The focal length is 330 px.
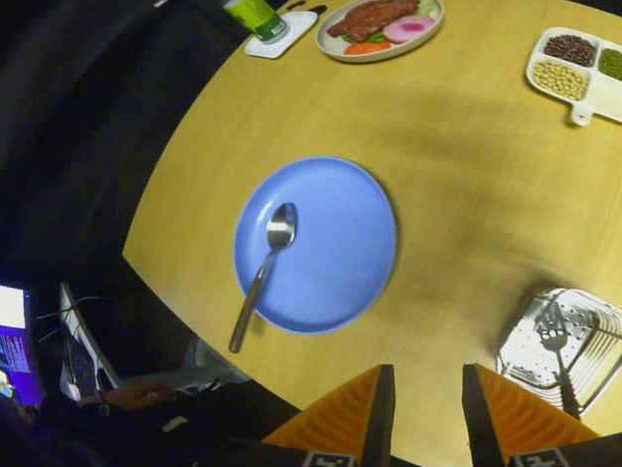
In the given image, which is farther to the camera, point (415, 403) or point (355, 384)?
point (415, 403)

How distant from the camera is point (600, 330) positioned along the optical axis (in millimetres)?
186

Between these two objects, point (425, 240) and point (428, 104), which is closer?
point (425, 240)

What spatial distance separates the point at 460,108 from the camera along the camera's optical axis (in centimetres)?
32.6

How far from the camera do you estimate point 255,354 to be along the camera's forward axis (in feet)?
1.32

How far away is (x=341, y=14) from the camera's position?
45.6cm

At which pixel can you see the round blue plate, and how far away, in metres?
(326, 247), 0.364 metres

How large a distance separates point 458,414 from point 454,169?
11.63 inches

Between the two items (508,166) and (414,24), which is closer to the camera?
(508,166)

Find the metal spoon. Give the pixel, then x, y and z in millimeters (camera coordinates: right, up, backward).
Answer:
(263, 269), at (-59, -48, -390)

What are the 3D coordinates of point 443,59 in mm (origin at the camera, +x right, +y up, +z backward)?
(153, 275, -357)

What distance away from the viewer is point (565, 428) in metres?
0.06

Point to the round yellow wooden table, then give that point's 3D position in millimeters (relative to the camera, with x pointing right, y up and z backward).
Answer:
(481, 173), at (170, 74, -297)

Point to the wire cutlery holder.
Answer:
(569, 347)

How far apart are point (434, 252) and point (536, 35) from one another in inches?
15.33

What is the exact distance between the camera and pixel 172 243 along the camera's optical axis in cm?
53.4

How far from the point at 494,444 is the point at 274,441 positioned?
0.07 m

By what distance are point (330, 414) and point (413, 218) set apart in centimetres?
26.4

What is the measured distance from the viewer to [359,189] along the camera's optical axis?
1.150 feet

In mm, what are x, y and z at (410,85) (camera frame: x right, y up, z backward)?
(112, 222, -370)

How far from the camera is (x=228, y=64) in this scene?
61.0cm
